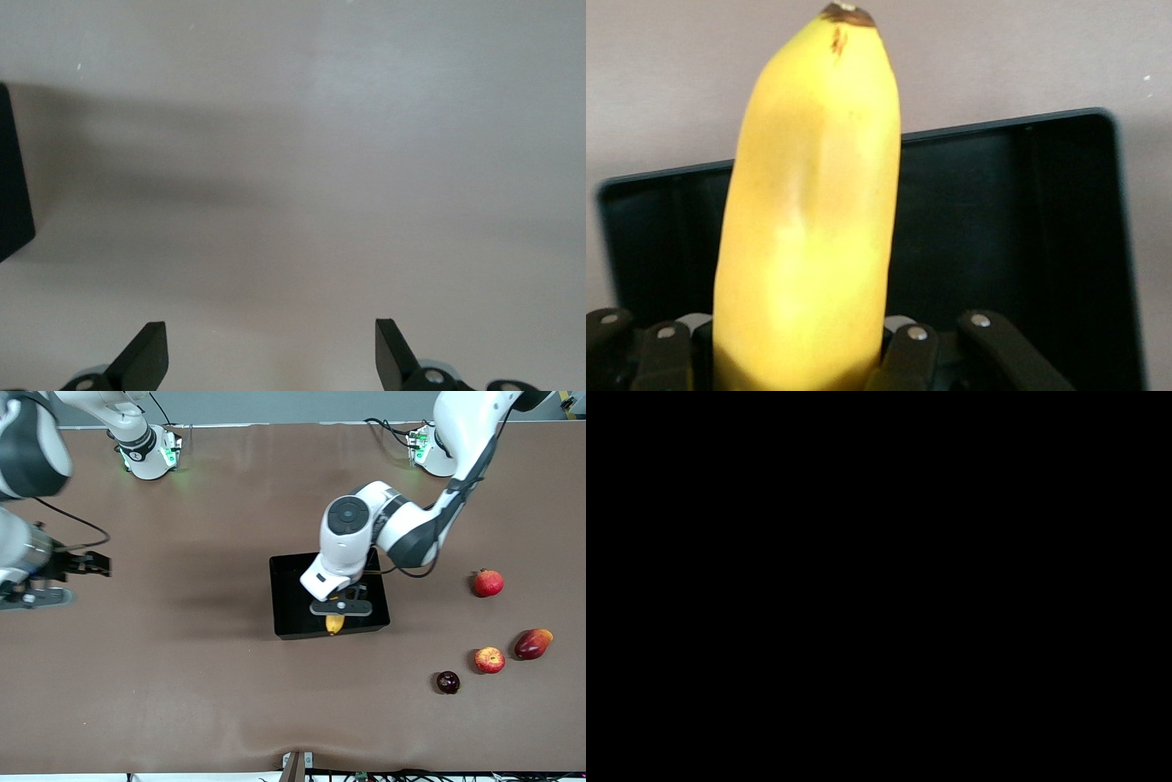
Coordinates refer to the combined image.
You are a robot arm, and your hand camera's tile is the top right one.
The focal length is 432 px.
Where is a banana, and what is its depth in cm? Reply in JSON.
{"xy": [809, 230], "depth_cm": 9.9}
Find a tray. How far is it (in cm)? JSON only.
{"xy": [1004, 230], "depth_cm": 35.2}
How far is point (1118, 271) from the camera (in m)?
0.26
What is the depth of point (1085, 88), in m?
0.34
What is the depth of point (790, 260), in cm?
9.9
